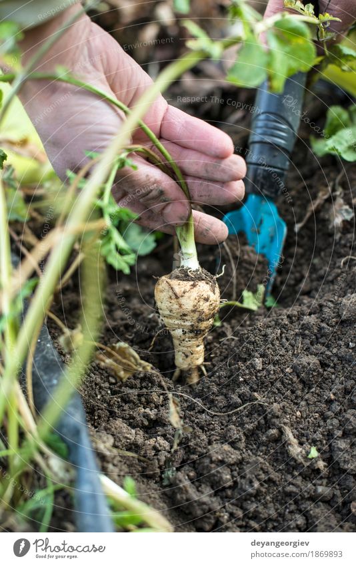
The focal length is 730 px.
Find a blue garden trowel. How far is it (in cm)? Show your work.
Pixel: (268, 170)
Endpoints: (266, 294), (288, 78)
Size in the image = √((288 − 266)² + (294 − 78)²) = 217 px
Actual size ≈ 21.6 cm
Depth = focal length × actual size / size in the image = 730 × 21.6 / 217 = 72.7 cm
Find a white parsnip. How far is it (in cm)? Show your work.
Pixel: (188, 314)
Endpoints: (187, 269), (191, 383)
Size in the image = √((191 − 187)² + (383 − 269)²) = 114 px
Actual size ≈ 9.7 cm
Depth = focal length × actual size / size in the image = 730 × 9.7 / 114 = 62.1 cm
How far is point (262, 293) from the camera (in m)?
0.704
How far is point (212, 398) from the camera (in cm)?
60.6
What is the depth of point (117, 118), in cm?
61.6
